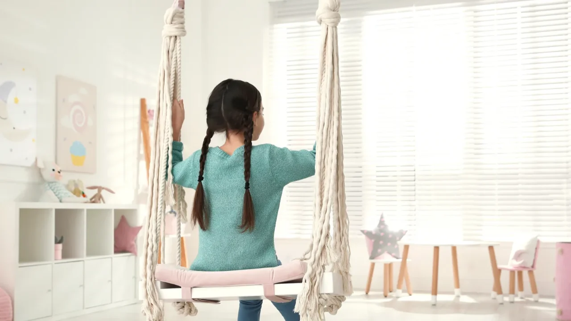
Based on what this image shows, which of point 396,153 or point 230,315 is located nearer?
point 230,315

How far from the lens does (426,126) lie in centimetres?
527

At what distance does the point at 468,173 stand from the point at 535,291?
115 cm

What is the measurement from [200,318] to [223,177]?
2.23 meters

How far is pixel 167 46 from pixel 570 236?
4.28m

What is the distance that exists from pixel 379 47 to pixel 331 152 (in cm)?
410

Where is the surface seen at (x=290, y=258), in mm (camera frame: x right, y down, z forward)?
(47, 904, 5336)

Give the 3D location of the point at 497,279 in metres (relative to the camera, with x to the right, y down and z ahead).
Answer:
(1.64, 0.92, 4.47)

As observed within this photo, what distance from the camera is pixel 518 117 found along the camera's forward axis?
5059mm

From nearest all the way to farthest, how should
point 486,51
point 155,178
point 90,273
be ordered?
point 155,178 → point 90,273 → point 486,51

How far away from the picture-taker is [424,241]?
4.54 meters

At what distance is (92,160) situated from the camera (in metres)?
4.50

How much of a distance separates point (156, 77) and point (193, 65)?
61 cm

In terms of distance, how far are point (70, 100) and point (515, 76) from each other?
12.2 feet

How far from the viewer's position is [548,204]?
4.93m

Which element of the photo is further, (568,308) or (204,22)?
(204,22)

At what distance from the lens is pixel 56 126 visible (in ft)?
13.6

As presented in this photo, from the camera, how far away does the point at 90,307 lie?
4.00 meters

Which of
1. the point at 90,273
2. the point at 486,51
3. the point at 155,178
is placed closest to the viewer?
the point at 155,178

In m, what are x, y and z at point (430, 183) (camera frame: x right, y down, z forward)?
(1.31, 0.20, 5.21)

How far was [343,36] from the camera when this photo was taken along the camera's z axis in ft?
18.3

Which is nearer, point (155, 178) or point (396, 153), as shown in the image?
point (155, 178)

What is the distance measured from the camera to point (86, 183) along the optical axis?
443 cm
